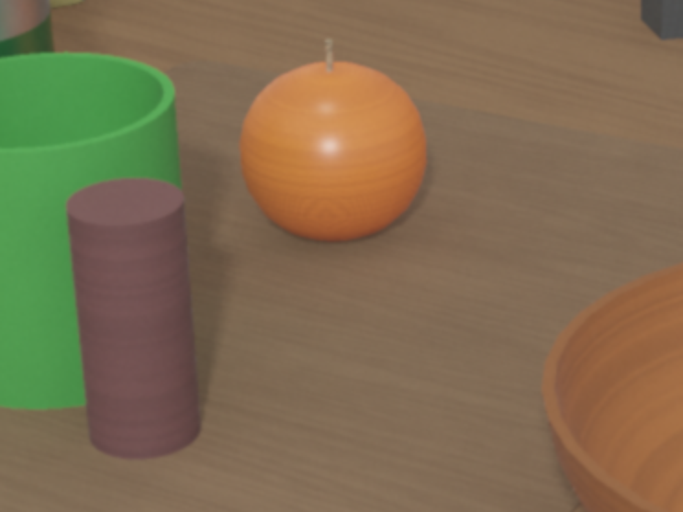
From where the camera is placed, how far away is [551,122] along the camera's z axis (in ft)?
2.61

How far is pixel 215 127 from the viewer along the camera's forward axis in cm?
80.2

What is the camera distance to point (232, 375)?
2.052 feet

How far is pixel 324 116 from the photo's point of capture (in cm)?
67.4

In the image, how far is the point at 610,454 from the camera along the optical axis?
21.02 inches

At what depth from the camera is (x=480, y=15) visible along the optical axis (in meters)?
0.91

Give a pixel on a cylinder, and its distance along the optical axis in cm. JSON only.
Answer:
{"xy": [134, 316], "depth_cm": 56.5}

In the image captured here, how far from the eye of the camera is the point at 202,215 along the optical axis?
729 millimetres
